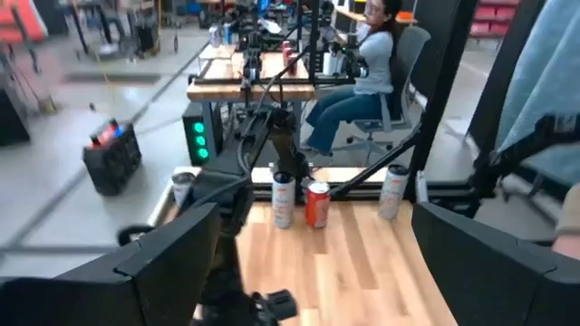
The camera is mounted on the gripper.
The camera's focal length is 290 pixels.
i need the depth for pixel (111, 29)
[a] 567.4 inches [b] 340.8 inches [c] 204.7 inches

[c]

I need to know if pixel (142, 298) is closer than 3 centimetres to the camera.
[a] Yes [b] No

[b]

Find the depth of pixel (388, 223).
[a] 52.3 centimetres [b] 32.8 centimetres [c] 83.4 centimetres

[c]

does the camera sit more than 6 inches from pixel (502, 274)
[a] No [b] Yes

[a]

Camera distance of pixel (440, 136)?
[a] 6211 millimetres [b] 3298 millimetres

[b]

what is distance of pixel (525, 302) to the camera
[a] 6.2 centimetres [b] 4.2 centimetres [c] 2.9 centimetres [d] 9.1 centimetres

[a]

